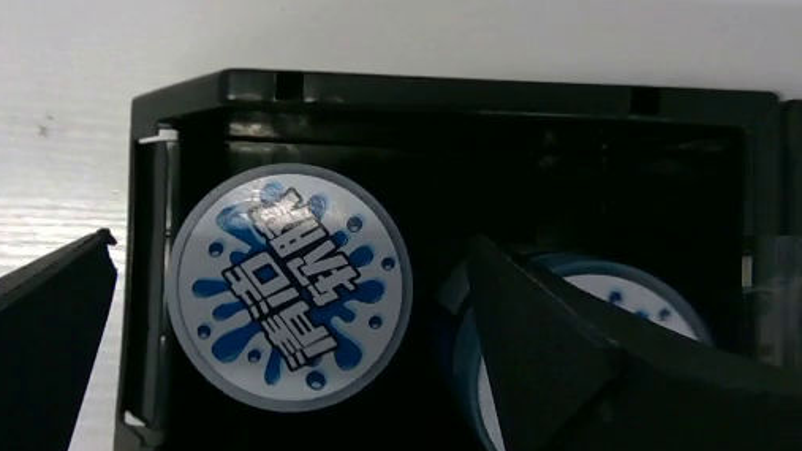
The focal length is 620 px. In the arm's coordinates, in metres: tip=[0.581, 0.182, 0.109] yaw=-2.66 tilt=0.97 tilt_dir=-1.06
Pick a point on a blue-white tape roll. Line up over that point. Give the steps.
Blue-white tape roll: at (287, 288)
Where the gripper would land: (291, 249)
Error right in the picture ≈ -0.002 m
Error up in the picture ≈ -0.009 m
Picture right, in the arm's axes = (cos(yaw), sin(yaw)) = (cos(-2.66), sin(-2.66)) = (-0.886, -0.463)
Picture up, in the arm's axes = (-sin(yaw), cos(yaw)) = (0.463, -0.886)
Move = error right × picture right + error up × picture up = -0.002 × (-0.886, -0.463) + (-0.009) × (0.463, -0.886) = (-0.002, 0.009) m
Goal = tip + move = (0.581, 0.182) + (-0.002, 0.009) = (0.579, 0.191) m
Distance to move = √((-0.002)² + 0.009²) = 0.009 m
Already lined up (within 0.02 m)? 0.009 < 0.02, so yes
